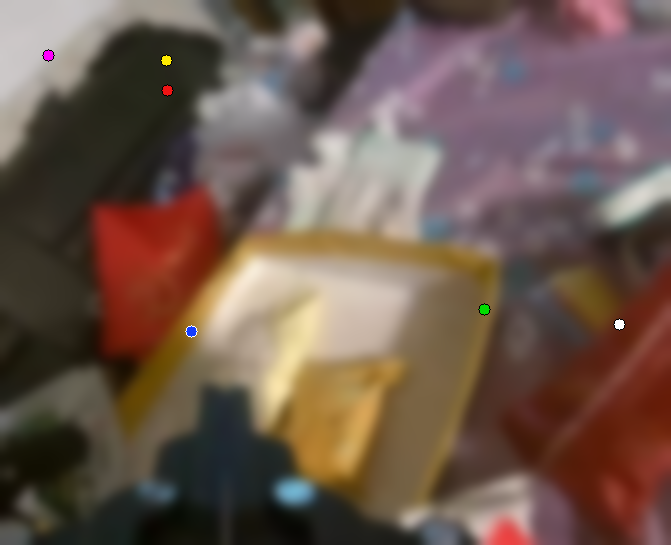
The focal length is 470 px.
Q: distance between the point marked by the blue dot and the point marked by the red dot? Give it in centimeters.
My estimate is 111.4 cm.

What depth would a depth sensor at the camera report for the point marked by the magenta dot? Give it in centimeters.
About 110.6 cm.

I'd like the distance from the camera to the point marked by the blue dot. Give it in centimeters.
Somewhere near 30.2 cm.

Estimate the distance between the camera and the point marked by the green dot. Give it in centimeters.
23.4 cm.

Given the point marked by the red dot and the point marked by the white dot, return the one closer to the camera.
The point marked by the white dot is closer.

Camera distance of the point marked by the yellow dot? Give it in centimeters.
I'd say 120.1 cm.

